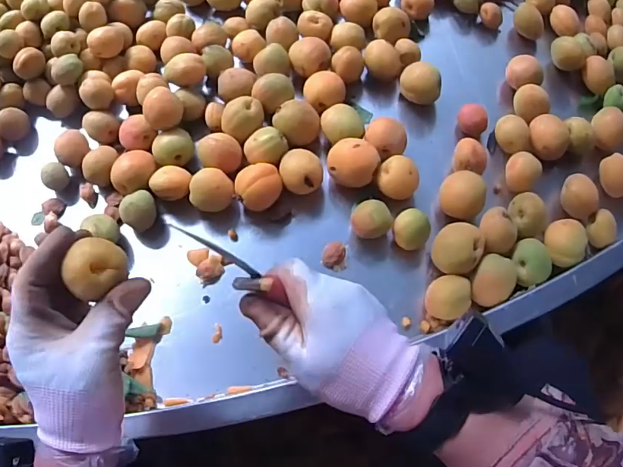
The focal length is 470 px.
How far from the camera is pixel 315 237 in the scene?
0.517 metres

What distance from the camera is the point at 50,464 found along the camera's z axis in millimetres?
252

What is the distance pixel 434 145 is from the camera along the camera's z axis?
54.3 cm

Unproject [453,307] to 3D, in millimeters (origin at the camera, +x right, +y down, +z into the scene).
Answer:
(143, 73, 441)

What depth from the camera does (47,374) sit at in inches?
9.79

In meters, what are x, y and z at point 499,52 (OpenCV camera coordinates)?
(0.295, -0.244, 0.615)

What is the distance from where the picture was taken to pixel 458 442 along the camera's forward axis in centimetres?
29.6

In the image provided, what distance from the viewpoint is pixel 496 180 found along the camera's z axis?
522 mm

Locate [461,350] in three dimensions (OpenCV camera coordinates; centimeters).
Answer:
(10.2, 7.6, 28.9)

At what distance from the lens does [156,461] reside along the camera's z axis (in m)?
0.487

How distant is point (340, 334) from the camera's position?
0.963 ft

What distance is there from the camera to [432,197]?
0.524 meters
